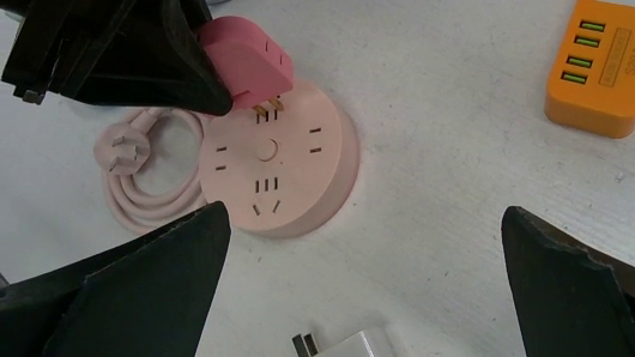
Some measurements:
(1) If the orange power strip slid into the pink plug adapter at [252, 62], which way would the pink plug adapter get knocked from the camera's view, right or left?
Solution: left
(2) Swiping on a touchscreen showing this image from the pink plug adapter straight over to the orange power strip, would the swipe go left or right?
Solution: right
